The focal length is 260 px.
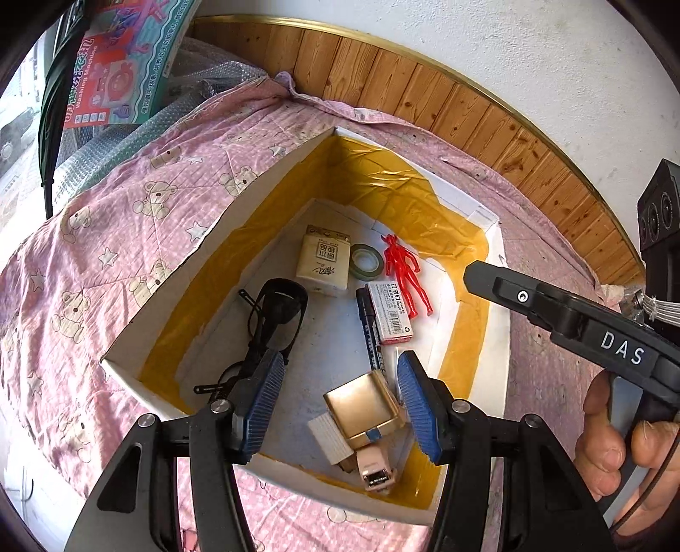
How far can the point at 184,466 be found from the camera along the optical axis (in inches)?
6.16

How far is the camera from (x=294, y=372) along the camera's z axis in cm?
23.4

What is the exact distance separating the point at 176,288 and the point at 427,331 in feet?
0.87

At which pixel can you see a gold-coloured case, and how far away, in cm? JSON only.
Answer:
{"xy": [361, 407], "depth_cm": 18.7}

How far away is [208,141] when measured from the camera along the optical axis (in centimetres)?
36.9

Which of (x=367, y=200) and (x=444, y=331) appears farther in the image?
(x=367, y=200)

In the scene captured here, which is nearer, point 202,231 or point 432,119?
point 202,231

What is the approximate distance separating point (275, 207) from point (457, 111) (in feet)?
1.68

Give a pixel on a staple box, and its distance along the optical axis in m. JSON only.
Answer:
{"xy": [389, 312], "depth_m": 0.289}

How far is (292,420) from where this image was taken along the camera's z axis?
0.21 meters

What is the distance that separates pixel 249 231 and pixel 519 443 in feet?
0.74

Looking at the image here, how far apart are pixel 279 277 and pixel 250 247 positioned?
5.7cm

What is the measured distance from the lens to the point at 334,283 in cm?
26.7

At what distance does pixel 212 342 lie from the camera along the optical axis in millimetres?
224

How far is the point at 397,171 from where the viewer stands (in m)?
0.27

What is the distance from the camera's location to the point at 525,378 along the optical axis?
0.31 metres

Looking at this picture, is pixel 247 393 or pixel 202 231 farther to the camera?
pixel 202 231

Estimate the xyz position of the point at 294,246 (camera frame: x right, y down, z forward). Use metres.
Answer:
(-0.053, -0.049, 0.302)

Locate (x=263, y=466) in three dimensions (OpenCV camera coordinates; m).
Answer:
(-0.035, 0.081, 0.095)
